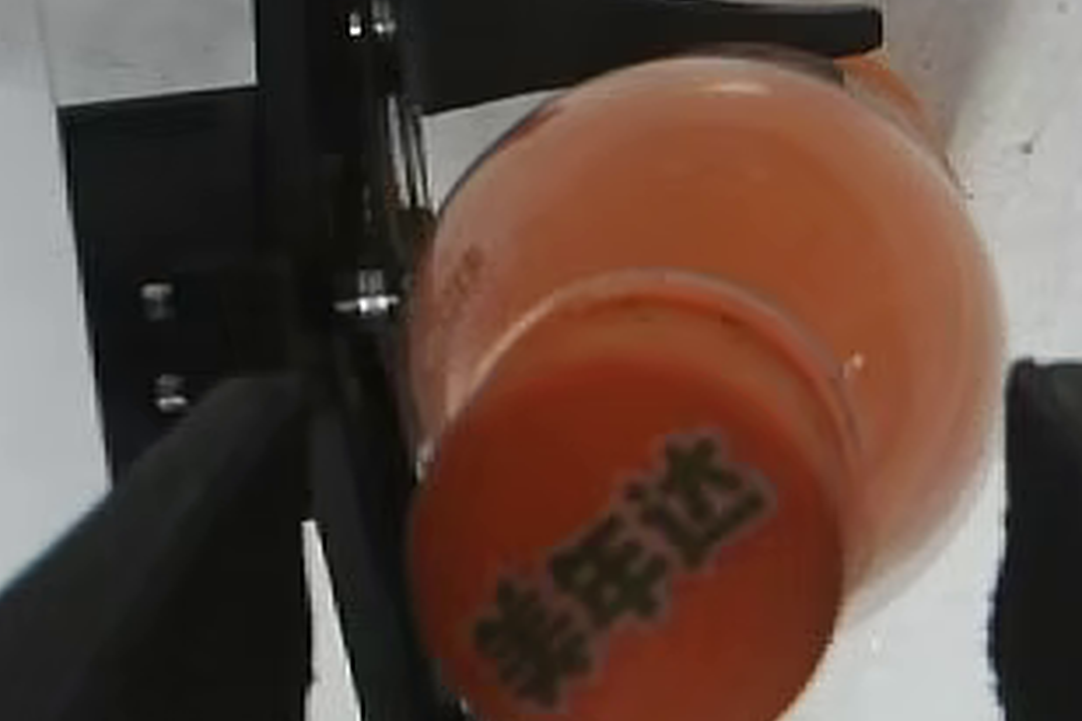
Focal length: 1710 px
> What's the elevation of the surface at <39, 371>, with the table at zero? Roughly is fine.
19 centimetres
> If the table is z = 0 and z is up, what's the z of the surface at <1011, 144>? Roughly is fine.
0 centimetres
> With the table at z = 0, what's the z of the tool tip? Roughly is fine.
23 centimetres
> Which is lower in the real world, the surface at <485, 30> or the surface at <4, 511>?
the surface at <485, 30>
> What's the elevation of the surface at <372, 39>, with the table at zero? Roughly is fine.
11 centimetres
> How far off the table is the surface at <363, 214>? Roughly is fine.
12 centimetres
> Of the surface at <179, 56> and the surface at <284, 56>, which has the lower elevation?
the surface at <179, 56>
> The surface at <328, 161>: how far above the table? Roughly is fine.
12 centimetres
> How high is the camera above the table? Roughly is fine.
35 centimetres
